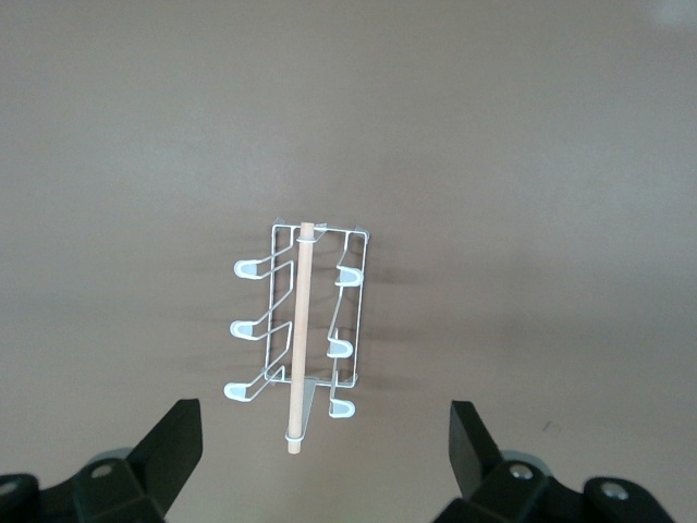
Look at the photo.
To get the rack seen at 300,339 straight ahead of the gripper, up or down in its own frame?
down
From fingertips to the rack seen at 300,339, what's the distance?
27.8cm
